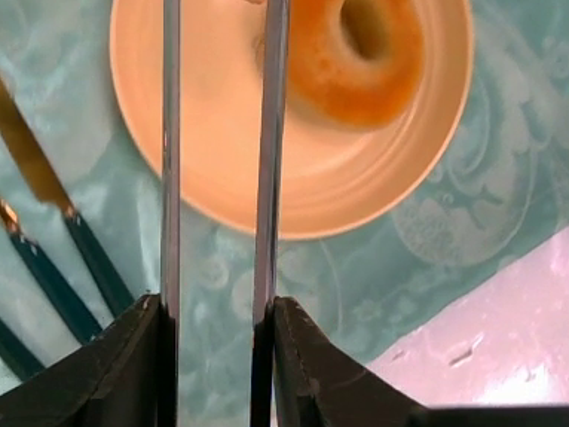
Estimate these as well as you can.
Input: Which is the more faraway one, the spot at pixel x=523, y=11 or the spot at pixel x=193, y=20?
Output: spot at pixel x=523, y=11
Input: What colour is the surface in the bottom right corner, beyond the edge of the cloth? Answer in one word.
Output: Pink
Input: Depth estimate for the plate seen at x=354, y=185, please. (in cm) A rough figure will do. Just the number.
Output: 34
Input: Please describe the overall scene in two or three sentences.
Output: A round plate holding a ring-shaped item that looks like a bagel or doughnut sits on a patterned cloth. Several utensils with dark handles lie to the left, and a pale pink surface shows at the lower right. Two long metal bars and dark parts of the gripper extend across the view in the foreground.
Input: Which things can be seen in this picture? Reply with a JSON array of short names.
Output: ["plate", "ring-shaped food item", "utensils with dark handles", "patterned cloth", "pale pink surface", "gripper"]
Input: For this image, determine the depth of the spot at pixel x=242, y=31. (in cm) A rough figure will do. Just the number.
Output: 32
